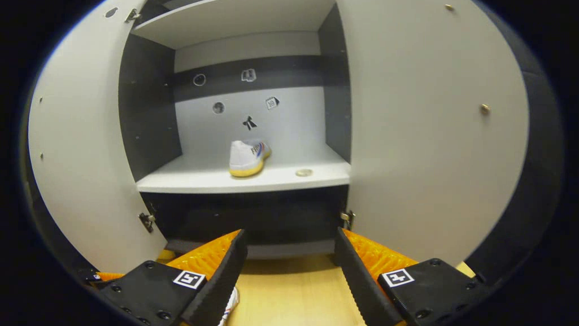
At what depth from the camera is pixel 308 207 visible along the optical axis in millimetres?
552

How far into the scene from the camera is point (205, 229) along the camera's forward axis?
0.444 m

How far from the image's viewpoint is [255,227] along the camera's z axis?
0.465m

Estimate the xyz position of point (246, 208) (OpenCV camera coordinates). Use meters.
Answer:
(-0.139, 0.169, 0.558)

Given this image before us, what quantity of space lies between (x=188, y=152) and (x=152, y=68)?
0.351 meters

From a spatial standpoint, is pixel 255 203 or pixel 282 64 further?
pixel 255 203

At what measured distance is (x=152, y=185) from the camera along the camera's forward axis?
32.4cm

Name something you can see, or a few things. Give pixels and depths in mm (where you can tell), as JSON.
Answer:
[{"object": "wooden floor", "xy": [294, 307]}, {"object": "open shoe cabinet", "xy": [243, 175], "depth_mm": 350}]

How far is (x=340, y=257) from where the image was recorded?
11.9 centimetres

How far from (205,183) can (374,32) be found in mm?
420

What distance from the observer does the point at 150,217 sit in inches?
13.00

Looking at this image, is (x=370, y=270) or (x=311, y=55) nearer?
(x=370, y=270)

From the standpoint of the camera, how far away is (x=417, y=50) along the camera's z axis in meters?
0.111

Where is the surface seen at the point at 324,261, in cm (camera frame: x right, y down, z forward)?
(10.1, 32.6, 44.4)

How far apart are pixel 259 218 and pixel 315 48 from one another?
0.616 meters

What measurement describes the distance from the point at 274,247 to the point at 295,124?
0.400 metres

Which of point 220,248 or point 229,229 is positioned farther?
point 229,229

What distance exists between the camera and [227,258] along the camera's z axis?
0.094 meters
